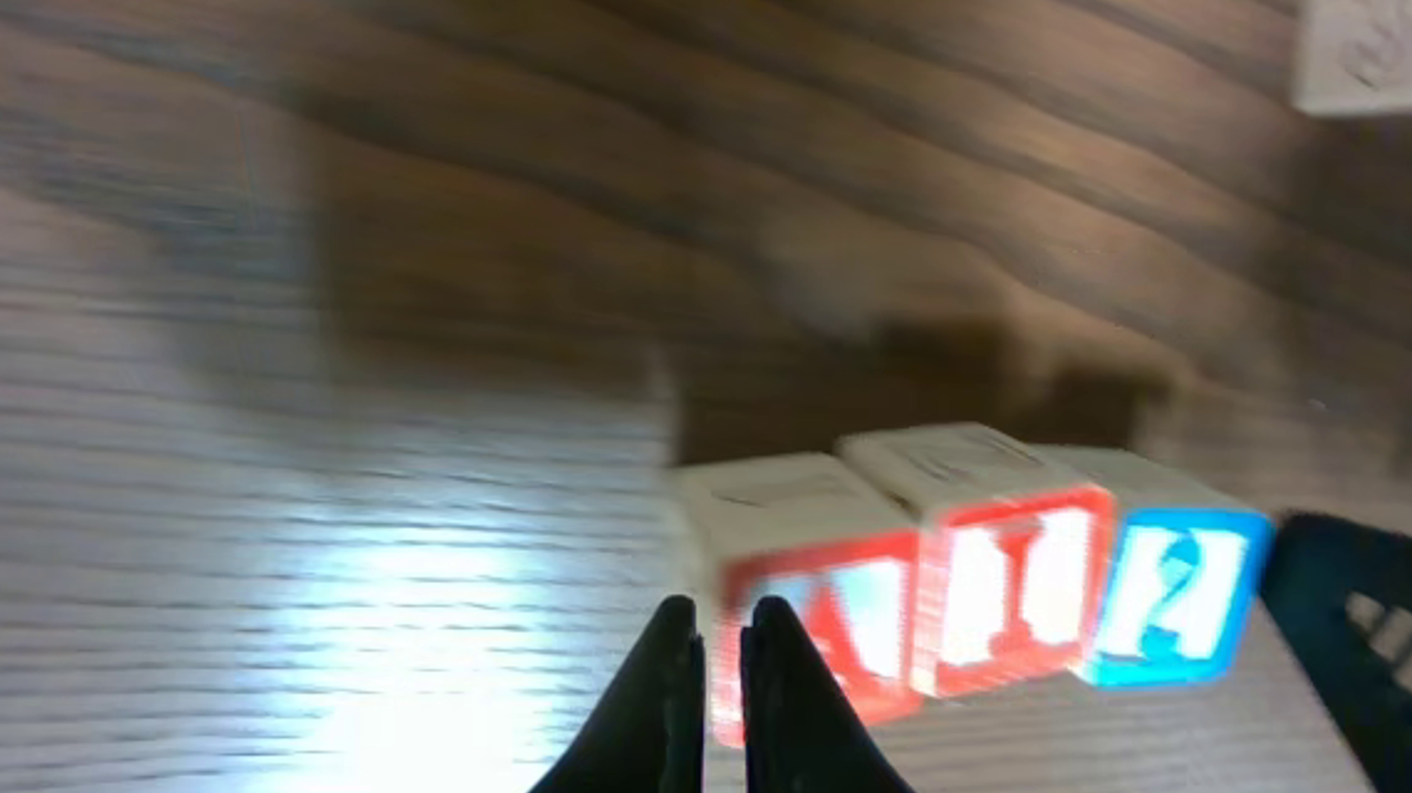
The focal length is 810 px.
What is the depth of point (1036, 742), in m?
0.168
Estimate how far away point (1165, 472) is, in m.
0.137
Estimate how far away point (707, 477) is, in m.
0.125
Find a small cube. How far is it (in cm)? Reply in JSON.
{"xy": [1192, 543], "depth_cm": 12.2}
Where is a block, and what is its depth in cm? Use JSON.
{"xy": [1011, 511], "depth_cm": 11.1}
